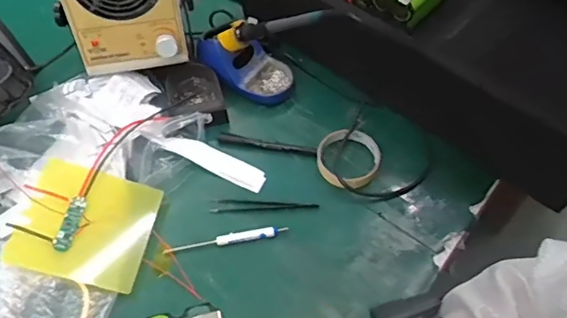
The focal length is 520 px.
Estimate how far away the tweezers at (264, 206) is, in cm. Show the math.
Edges: (218, 207), (319, 207)
Actual span across the view ≈ 12.7 cm
Apparent span = 319 - 218 = 101 px
Depth = focal length × actual span / apparent span = 520 × 12.7 / 101 = 65.4 cm
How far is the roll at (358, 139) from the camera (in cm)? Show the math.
Edges: (316, 159), (381, 159)
Actual span across the view ≈ 8.5 cm
Apparent span = 381 - 316 = 65 px
Depth = focal length × actual span / apparent span = 520 × 8.5 / 65 = 68.0 cm
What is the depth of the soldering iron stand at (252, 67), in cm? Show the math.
Edges: (211, 29), (288, 97)
Actual span across the view ≈ 14.8 cm
Apparent span = √((288 - 211)² + (97 - 29)²) = 103 px
Depth = focal length × actual span / apparent span = 520 × 14.8 / 103 = 74.7 cm
